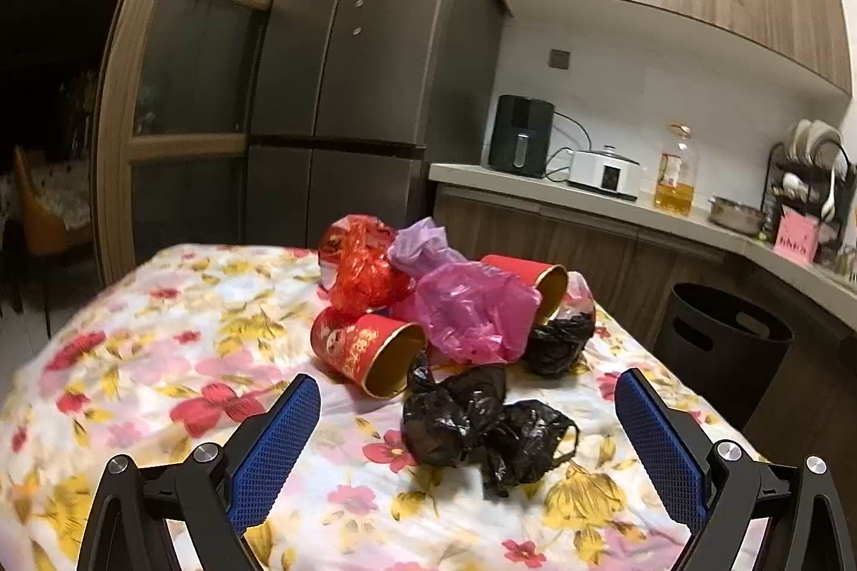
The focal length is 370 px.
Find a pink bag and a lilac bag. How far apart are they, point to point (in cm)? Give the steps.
Pink bag: pixel (472, 314), depth: about 30.5 cm
Lilac bag: pixel (424, 245), depth: about 30.8 cm
Difference in the image plane: about 7.1 cm
Depth difference = 30.8 - 30.5 = 0.3 cm
Total distance = sqrt(difference in the image plane^2 + depth difference^2) = sqrt(7.1^2 + 0.3^2) = 7.1 cm
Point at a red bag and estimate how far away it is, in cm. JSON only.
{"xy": [365, 272], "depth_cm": 30.6}
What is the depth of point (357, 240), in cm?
35.2
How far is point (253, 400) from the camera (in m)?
0.220
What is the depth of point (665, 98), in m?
1.264
